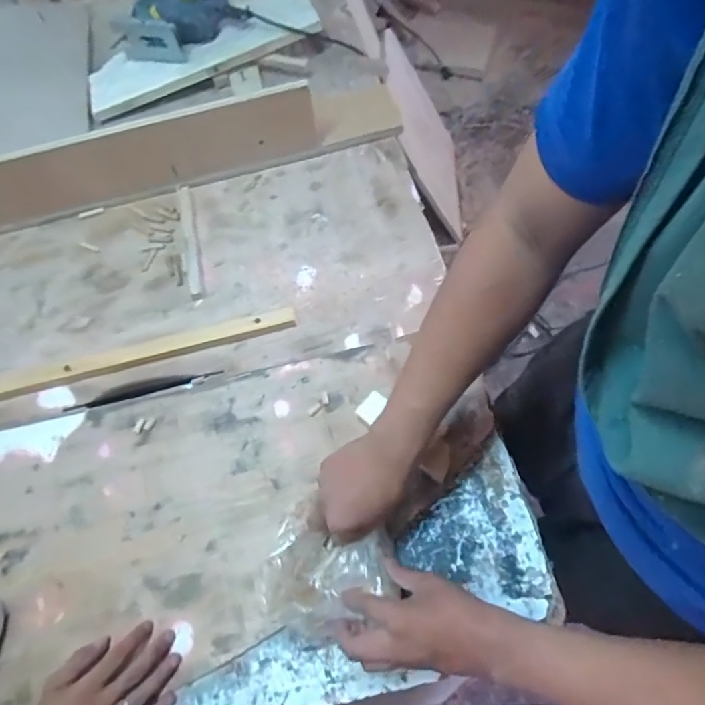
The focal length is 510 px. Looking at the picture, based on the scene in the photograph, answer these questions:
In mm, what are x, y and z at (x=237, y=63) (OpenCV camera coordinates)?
(-205, -514, 907)

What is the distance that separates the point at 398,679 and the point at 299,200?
65.1cm

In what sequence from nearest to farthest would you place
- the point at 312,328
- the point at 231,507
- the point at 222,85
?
the point at 231,507 → the point at 312,328 → the point at 222,85

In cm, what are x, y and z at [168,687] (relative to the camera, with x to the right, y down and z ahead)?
(-18.9, 34.2, 52.2)

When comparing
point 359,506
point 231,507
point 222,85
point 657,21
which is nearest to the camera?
point 657,21

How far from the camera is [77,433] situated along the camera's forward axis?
656 millimetres

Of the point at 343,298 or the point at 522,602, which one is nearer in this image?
the point at 522,602

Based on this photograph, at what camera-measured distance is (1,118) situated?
40.17 inches

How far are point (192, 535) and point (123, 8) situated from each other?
3.611 ft

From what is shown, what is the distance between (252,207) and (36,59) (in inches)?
24.56

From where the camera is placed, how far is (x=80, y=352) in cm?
71.8

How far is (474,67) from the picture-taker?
2.002 m

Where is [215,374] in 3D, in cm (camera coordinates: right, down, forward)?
(-18.5, 3.0, 68.5)

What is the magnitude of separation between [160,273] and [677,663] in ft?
2.388

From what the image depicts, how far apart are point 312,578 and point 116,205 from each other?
0.638 meters

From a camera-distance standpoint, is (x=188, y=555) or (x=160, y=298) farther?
(x=160, y=298)

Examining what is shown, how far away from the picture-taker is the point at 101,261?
0.775 m

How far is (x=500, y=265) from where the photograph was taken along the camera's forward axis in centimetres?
39.3

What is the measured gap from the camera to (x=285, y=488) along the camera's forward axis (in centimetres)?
61.4

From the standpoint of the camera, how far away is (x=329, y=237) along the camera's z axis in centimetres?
77.9

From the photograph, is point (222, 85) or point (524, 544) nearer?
point (524, 544)

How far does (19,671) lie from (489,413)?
58.8cm

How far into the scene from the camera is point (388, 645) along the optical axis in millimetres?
453
